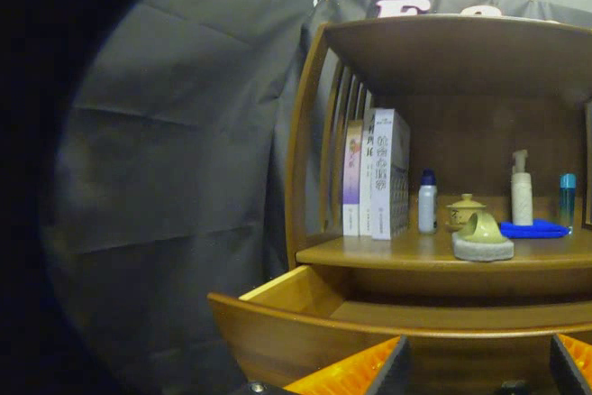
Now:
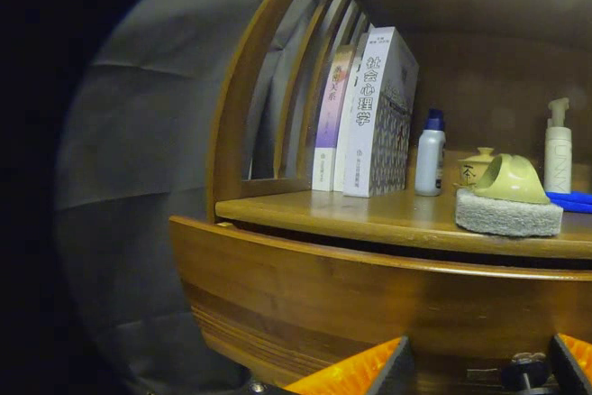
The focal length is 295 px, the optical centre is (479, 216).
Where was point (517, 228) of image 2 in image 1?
[488, 257]
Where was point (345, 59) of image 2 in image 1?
[357, 132]
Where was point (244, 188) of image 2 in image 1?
[307, 240]
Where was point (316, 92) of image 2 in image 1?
[337, 158]
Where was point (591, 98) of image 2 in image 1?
[549, 140]
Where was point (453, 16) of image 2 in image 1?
[433, 84]
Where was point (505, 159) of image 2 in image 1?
[479, 216]
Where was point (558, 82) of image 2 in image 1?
[521, 129]
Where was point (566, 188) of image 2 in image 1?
[529, 219]
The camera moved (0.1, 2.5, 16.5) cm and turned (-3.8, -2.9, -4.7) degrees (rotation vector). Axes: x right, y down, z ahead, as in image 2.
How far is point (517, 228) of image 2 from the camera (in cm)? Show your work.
Same point in image 1: (488, 257)
Lens distortion: too large to triangulate
Depth ≈ 19.3 cm
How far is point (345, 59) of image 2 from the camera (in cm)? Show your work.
Same point in image 1: (357, 132)
Lens distortion: too large to triangulate
Depth ≈ 32.1 cm
